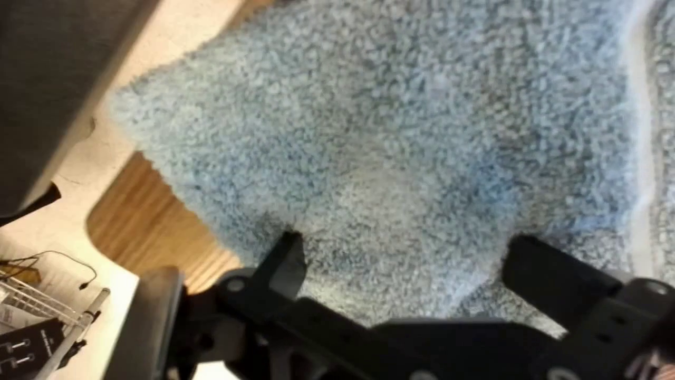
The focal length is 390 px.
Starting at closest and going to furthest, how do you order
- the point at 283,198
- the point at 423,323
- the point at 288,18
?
the point at 423,323
the point at 288,18
the point at 283,198

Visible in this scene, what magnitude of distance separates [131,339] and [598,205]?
14.2 cm

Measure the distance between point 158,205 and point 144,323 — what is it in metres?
0.076

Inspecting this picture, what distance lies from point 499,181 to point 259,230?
88mm

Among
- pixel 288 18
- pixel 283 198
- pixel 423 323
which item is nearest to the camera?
pixel 423 323

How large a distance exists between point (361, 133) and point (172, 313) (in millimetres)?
76

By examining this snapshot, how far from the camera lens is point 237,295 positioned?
0.105 m

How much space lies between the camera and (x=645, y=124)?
0.121 m

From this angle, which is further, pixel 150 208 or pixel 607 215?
pixel 150 208

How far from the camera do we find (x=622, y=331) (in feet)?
0.265

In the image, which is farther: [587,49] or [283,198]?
[283,198]

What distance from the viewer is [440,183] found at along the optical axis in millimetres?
132

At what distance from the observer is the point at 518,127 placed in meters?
0.123

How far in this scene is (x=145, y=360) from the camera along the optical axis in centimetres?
7.9

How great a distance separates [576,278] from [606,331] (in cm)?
3.5

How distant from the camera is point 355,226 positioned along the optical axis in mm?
143

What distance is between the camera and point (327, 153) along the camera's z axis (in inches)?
5.20

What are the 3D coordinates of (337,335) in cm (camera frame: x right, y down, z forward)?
(-0.1, 3.0, 8.2)

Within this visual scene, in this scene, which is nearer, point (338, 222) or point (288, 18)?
point (288, 18)

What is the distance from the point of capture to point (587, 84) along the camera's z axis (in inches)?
4.55

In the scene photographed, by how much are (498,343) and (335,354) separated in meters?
0.037

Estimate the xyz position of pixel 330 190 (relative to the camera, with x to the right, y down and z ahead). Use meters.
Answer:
(-0.003, -0.001, 0.138)

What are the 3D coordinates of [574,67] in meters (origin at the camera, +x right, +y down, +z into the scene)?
(0.069, -0.037, 0.114)
